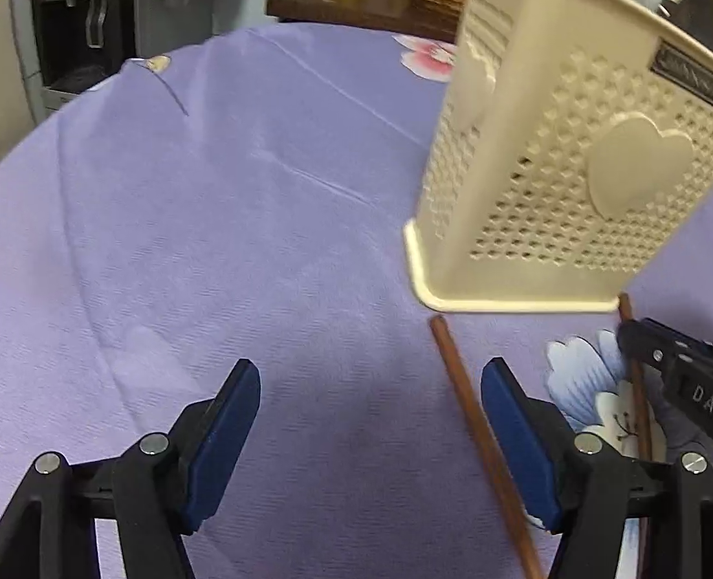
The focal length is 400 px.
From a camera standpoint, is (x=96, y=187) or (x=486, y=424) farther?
(x=96, y=187)

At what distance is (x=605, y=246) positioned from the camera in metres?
0.164

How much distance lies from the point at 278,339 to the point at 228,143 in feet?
0.496

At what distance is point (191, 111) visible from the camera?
264 mm

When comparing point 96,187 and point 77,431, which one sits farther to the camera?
point 96,187

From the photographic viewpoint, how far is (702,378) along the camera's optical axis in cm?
11.1

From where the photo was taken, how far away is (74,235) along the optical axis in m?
0.179

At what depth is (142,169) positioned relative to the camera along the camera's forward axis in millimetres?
218

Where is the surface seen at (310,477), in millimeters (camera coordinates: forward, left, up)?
(132, 17, -68)

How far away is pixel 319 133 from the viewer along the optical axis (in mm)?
265

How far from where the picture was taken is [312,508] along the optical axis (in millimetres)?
125

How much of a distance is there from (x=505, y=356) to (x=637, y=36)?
0.144 m

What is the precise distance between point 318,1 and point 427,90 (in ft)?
1.375

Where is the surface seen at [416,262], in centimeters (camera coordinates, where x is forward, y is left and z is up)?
(20.0, -3.1, 1.4)

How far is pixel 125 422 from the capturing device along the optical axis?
13.0 centimetres

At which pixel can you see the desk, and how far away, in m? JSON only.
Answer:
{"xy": [241, 230], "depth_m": 0.200}

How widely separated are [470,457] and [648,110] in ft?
0.481

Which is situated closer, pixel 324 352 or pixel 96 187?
pixel 324 352
